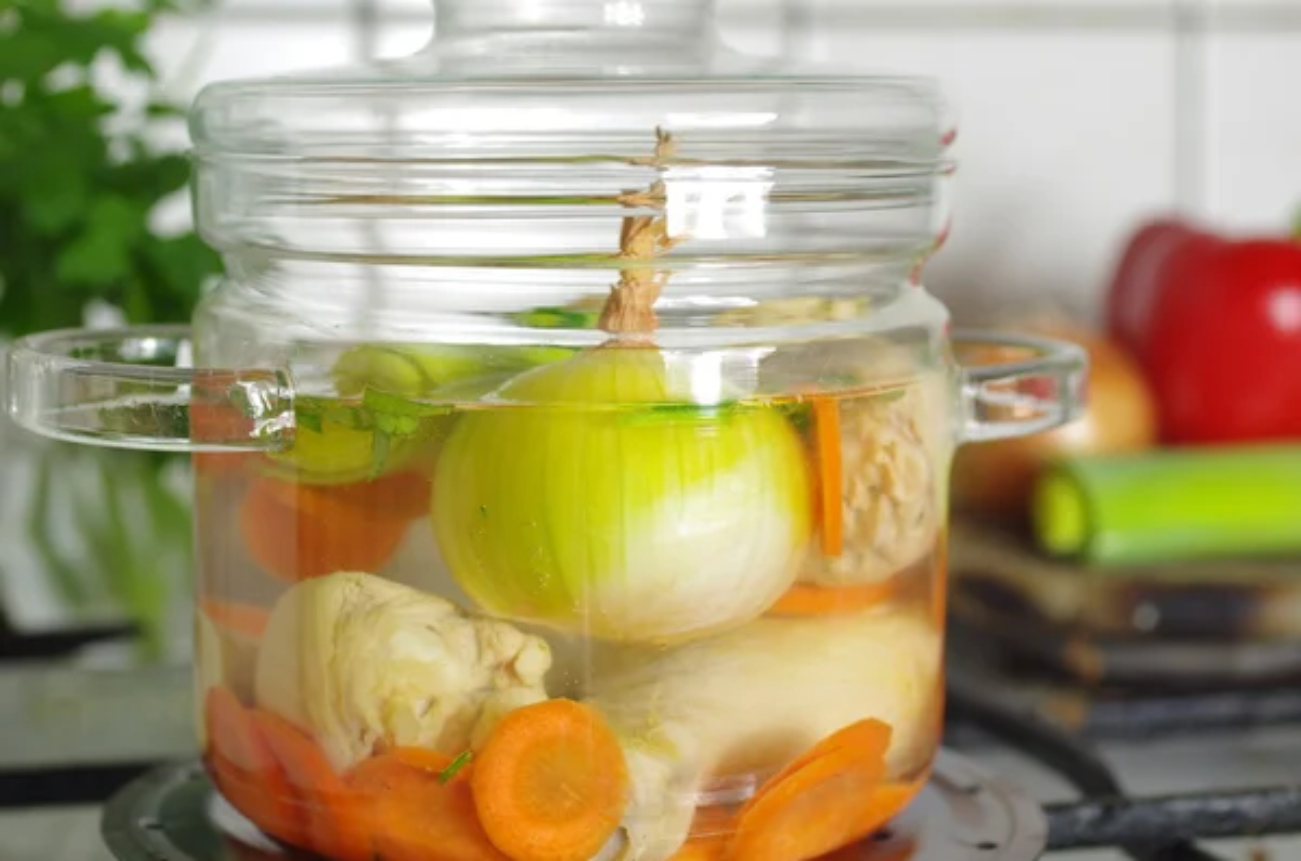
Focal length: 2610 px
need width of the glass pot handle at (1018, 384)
about 0.030m
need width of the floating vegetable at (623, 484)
about 0.077m
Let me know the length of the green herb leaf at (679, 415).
about 0.026m
